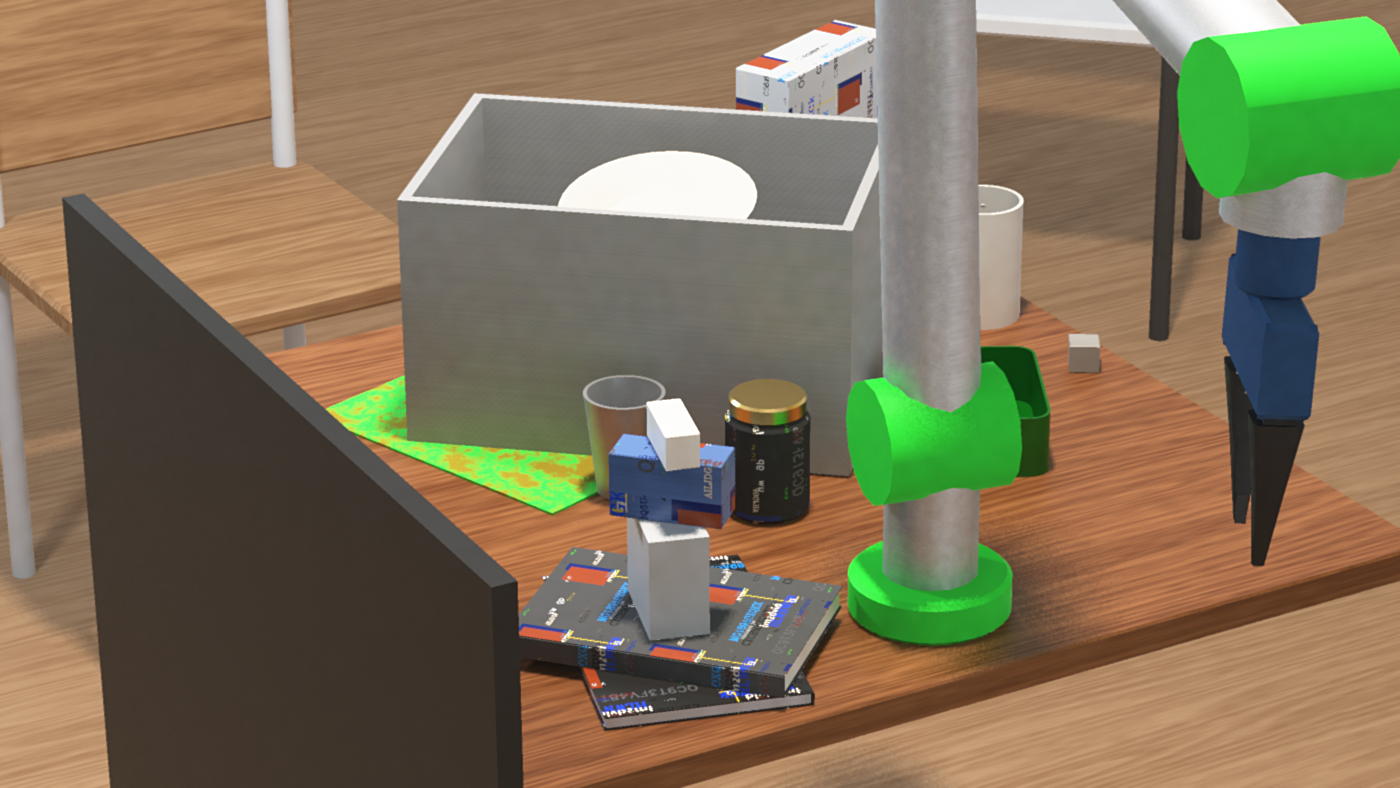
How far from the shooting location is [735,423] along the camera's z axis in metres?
3.042

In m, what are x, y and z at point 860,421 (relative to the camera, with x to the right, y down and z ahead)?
(0.122, 0.021, 2.867)

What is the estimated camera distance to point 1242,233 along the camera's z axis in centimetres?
228.3

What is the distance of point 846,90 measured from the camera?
347.5 cm

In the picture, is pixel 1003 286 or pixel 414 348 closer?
pixel 414 348

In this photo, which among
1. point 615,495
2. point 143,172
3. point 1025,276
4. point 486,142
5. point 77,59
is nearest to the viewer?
point 615,495

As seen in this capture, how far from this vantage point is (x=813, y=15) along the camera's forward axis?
21.481ft

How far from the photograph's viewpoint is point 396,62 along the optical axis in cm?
633.9

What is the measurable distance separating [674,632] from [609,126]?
653mm

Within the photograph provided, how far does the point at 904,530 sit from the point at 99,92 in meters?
1.867

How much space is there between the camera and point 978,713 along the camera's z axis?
14.141 feet

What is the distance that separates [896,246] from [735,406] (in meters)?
0.293

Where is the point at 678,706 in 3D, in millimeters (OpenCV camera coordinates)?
(-16, 229, 2773)

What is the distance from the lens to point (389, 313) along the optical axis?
5.370 metres

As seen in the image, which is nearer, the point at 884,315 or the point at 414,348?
the point at 884,315

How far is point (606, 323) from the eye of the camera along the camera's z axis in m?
3.129

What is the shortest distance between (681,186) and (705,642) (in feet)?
1.866
